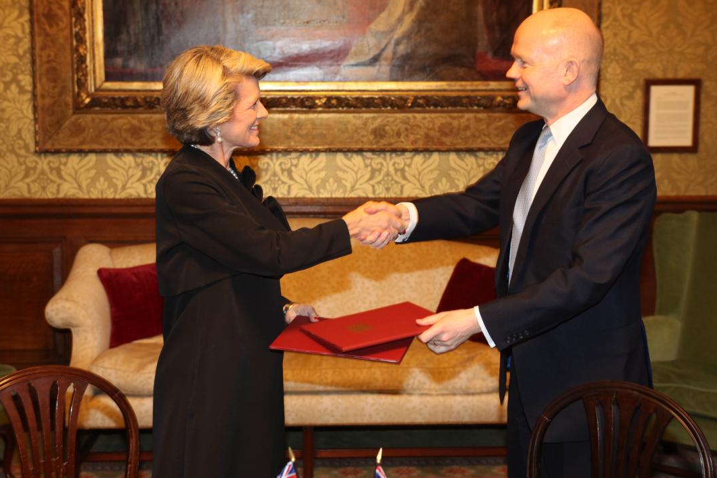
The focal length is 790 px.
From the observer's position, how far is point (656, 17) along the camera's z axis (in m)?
4.78

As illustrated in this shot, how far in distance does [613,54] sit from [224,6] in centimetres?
236

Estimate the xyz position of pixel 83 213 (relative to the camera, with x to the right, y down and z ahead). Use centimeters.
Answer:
(-164, -15, 470)

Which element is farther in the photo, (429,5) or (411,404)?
(429,5)

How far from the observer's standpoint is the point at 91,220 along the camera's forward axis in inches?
186

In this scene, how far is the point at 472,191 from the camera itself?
9.80ft

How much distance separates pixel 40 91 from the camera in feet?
15.0

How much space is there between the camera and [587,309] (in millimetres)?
2204

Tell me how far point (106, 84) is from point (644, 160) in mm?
3394

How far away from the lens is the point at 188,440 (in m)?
2.19

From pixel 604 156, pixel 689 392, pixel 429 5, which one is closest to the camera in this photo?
pixel 604 156

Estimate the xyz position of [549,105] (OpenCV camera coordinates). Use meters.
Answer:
(0.57, -0.40, 2.37)

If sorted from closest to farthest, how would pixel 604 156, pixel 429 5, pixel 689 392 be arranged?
pixel 604 156 < pixel 689 392 < pixel 429 5

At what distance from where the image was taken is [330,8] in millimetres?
4625

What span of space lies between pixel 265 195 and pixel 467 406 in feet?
5.79

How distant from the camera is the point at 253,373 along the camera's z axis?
2.23 metres

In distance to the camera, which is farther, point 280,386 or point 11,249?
point 11,249

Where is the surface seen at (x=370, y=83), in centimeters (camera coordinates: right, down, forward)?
(7, -92, 469)

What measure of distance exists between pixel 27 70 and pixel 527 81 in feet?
11.1

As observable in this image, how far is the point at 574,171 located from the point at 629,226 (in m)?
0.22

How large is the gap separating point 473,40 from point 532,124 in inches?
85.7

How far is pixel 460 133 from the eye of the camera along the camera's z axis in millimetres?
4744

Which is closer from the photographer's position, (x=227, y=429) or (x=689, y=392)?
(x=227, y=429)
